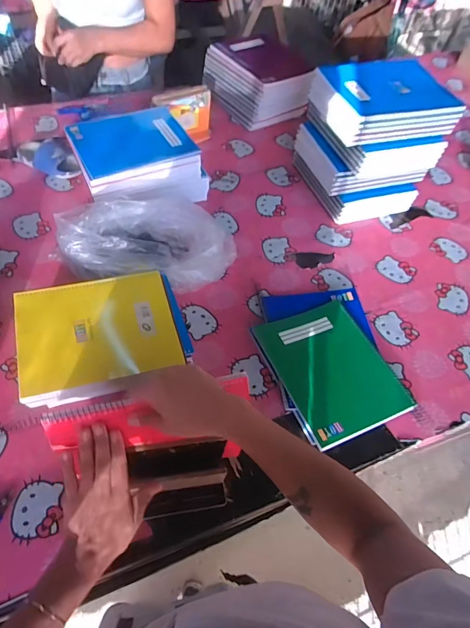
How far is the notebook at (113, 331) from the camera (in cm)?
64.9
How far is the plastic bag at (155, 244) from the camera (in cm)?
79.5
